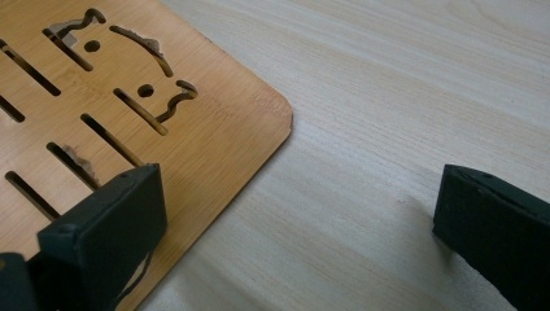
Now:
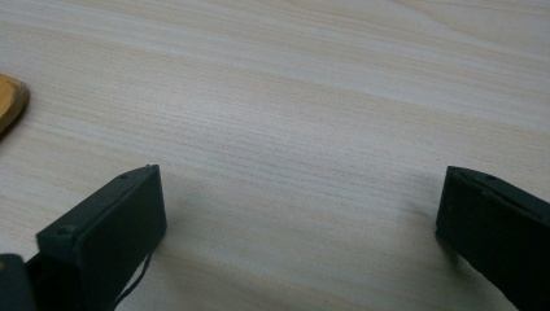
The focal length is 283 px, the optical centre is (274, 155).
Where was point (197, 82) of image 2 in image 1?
[391, 93]
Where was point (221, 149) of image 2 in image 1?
[416, 170]
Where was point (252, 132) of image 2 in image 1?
[450, 160]
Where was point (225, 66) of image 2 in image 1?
[420, 83]
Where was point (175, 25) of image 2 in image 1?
[368, 30]
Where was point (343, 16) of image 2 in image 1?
out of view
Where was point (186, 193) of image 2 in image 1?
[380, 206]
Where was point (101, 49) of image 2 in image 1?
[296, 42]
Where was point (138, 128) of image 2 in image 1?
[332, 128]
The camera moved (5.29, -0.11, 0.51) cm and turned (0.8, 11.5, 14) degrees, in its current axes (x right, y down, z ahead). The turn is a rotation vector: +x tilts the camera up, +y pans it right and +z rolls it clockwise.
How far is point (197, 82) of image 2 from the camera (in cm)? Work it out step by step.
In image 1: (391, 93)
Lens distortion: small
Corrected for the turn = (391, 93) rotated by (-0.8, -11.5, -14) degrees = (313, 82)
Disparity in x = 313 - 197 = 116 px
Pixels from centre = 313 - 274 = 39 px
Depth = (focal length * move right - pixels from centre * move ahead) / disparity = (283 * 5.29 - 39 * 0.51) / 116 = (1497.07 - 19.89) / 116 = 1477.18 / 116 = 12.7 cm
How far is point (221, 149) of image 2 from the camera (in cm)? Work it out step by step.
In image 1: (416, 170)
Lens distortion: small
Corrected for the turn = (416, 170) rotated by (-0.8, -11.5, -14) degrees = (351, 147)
Disparity in x = 351 - 221 = 130 px
Pixels from centre = 351 - 274 = 77 px
Depth = (focal length * move right - pixels from centre * move ahead) / disparity = (283 * 5.29 - 77 * 0.51) / 130 = (1497.07 - 39.27) / 130 = 1457.8 / 130 = 11.2 cm
